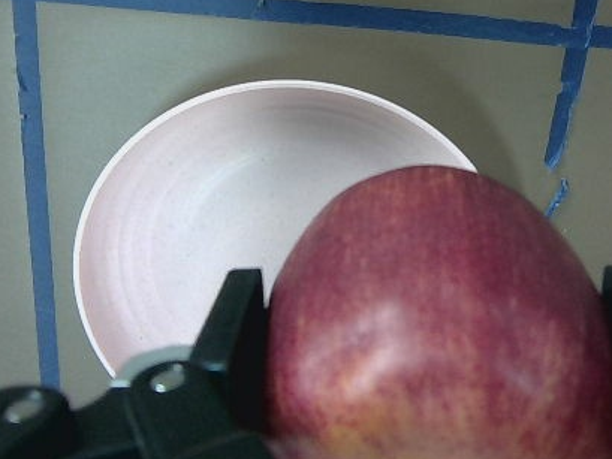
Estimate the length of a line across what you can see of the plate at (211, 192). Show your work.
Real size ≈ 16.4 cm
Edges: (75, 291), (386, 100)
Apparent size = √((386 − 75)² + (291 − 100)²) = 365 px
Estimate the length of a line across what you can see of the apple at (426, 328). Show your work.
Real size ≈ 6.1 cm
Edges: (270, 328), (606, 328)
Apparent size = 606 − 270 = 336 px
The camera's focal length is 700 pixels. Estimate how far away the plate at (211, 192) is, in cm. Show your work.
Distance = focal length × real size / apparent size = 700 × 16.4 / 365 = 31.5 cm
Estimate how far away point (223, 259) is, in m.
0.33
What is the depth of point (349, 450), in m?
0.11
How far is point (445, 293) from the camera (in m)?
0.11
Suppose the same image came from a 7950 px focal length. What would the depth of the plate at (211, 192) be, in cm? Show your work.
Distance = focal length × real size / apparent size = 7950 × 16.4 / 365 = 357.2 cm
